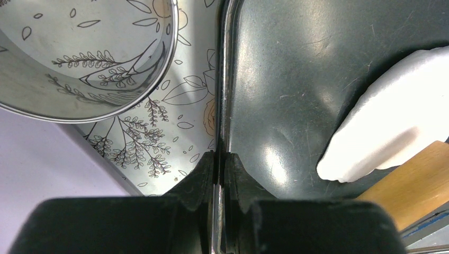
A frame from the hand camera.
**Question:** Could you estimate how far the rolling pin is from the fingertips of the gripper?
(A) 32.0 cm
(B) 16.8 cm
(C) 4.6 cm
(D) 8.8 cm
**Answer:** (B) 16.8 cm

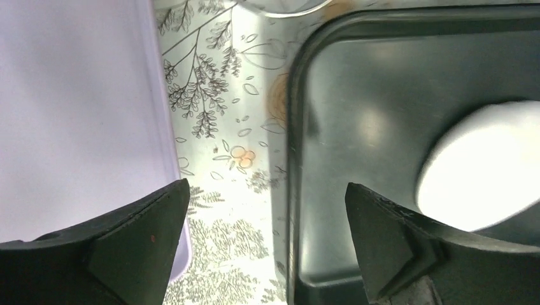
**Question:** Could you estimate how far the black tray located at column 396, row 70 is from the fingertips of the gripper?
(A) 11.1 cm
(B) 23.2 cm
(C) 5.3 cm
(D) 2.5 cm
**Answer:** (A) 11.1 cm

